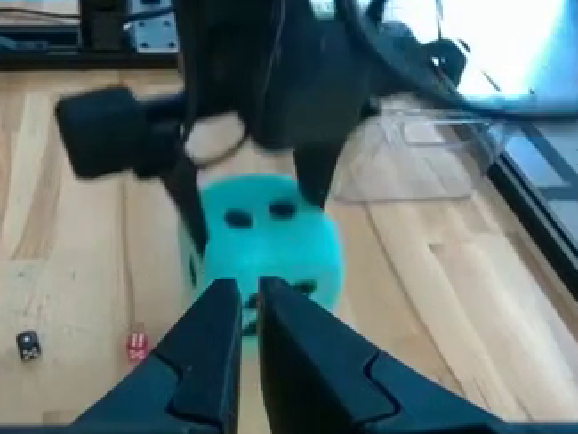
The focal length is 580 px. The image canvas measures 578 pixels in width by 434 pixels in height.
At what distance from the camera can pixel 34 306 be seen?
39.4 centimetres

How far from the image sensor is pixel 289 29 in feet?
0.790

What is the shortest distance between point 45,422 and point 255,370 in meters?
0.139

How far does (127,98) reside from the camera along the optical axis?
265 millimetres

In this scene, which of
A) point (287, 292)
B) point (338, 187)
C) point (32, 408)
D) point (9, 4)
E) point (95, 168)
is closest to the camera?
point (287, 292)

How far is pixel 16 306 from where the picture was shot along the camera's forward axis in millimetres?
391

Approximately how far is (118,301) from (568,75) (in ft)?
8.859

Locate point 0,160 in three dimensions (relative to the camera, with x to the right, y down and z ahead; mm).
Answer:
(-263, -51, 498)

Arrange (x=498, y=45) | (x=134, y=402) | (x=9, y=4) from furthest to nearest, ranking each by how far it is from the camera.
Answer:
1. (x=498, y=45)
2. (x=9, y=4)
3. (x=134, y=402)

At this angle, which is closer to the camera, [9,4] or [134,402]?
[134,402]

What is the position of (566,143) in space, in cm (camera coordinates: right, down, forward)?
(99.3, -26.9, 226.6)

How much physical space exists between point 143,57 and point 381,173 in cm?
29.4

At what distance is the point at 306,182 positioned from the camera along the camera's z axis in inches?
13.42

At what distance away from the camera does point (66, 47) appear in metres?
0.620

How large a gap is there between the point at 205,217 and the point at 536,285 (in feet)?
0.992

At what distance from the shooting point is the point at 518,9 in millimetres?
3160

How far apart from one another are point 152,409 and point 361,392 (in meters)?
0.023

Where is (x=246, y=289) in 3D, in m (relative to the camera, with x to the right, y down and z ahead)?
(-0.023, 0.038, 0.306)

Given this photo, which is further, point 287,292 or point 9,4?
point 9,4

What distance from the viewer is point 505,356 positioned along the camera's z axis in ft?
1.442

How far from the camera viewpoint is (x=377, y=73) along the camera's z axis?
0.823ft

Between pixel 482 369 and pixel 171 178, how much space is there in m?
0.273

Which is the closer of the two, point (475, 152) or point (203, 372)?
point (203, 372)
